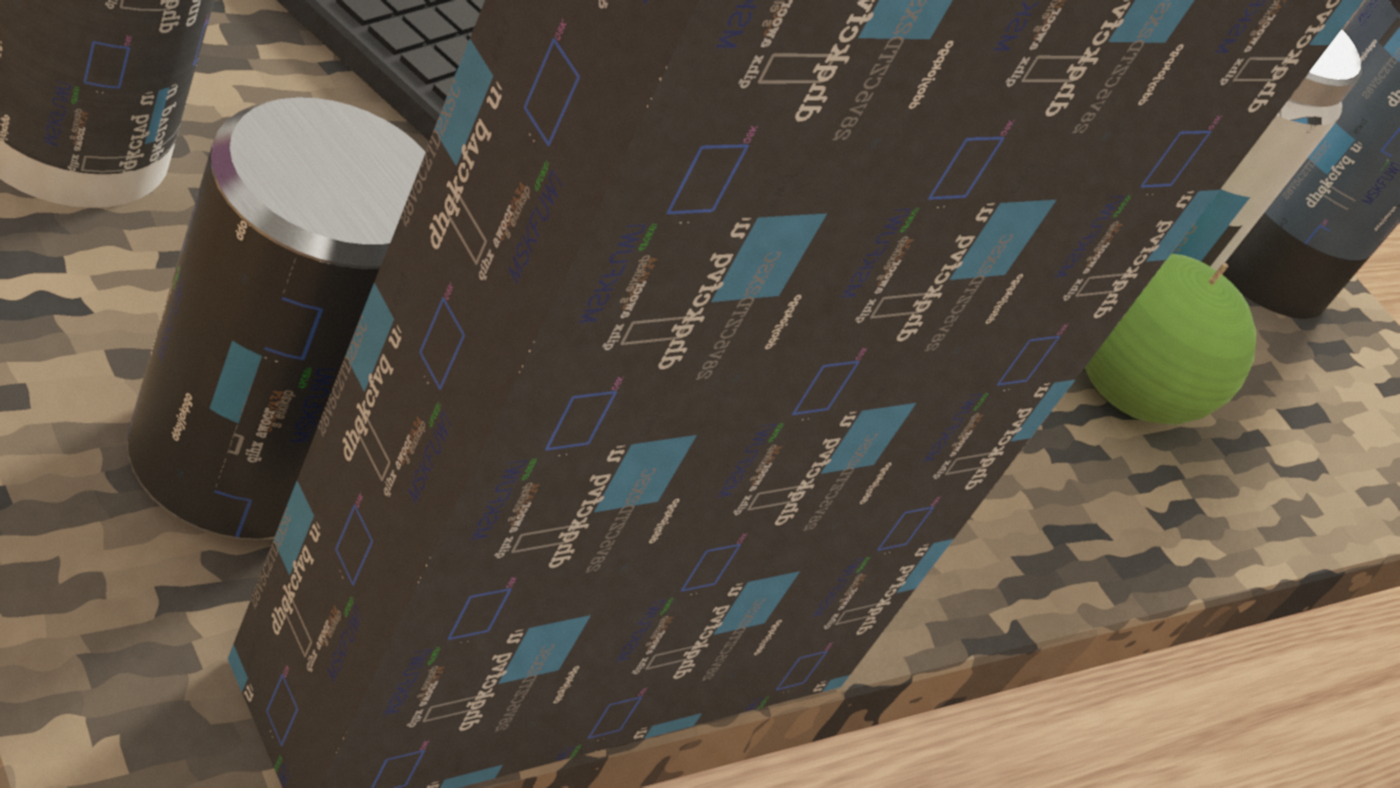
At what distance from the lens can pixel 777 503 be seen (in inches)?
19.10

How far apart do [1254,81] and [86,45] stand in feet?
1.157

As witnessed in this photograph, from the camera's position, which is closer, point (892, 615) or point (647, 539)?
point (647, 539)

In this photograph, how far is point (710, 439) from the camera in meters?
0.442

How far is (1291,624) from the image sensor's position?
2.271 m

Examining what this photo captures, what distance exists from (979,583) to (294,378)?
28.1 cm

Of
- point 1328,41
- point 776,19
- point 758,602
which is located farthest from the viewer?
point 758,602

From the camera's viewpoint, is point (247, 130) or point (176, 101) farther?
point (176, 101)

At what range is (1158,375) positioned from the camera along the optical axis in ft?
2.447

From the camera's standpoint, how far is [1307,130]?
0.757 metres

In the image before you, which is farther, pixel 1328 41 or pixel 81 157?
pixel 81 157

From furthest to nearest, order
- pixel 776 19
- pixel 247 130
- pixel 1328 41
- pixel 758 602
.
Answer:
pixel 758 602, pixel 247 130, pixel 1328 41, pixel 776 19

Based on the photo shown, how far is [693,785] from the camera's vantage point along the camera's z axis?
68.32 inches

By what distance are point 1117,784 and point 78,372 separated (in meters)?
1.579

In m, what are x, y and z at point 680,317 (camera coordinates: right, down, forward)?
(-0.004, -0.016, 0.395)

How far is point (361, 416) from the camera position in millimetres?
441

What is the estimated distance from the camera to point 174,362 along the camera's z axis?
0.517 m

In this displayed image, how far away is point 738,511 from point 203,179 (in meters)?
0.167

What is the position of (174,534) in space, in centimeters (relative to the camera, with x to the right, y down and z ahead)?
(-15.4, 4.1, 54.7)

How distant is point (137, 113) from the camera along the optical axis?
605mm

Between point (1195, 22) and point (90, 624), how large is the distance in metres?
0.330

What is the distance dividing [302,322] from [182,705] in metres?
0.112

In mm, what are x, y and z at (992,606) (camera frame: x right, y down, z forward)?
(105, 76, 669)
